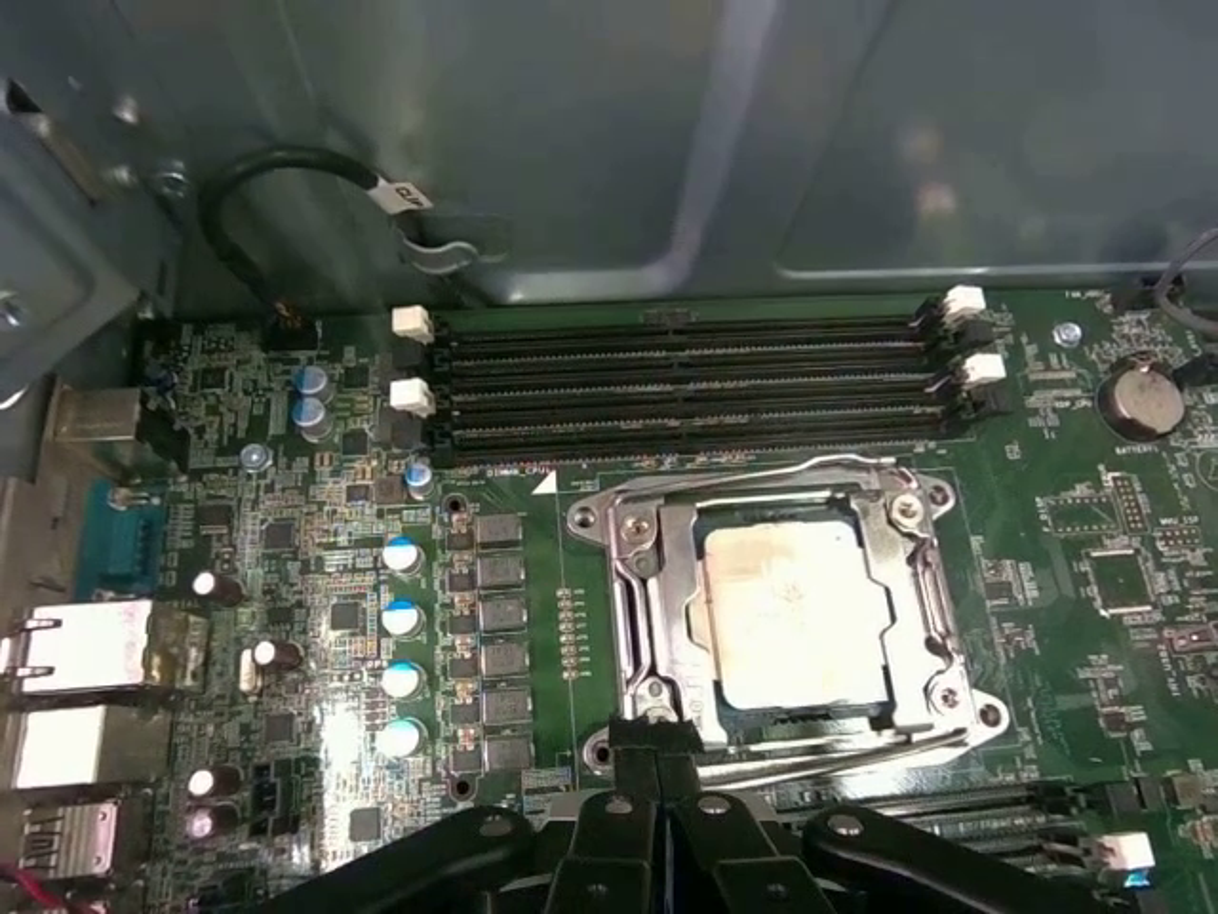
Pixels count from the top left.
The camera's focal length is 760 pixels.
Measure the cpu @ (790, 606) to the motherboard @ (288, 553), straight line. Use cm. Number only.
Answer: 12
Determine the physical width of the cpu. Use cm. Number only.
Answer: 5
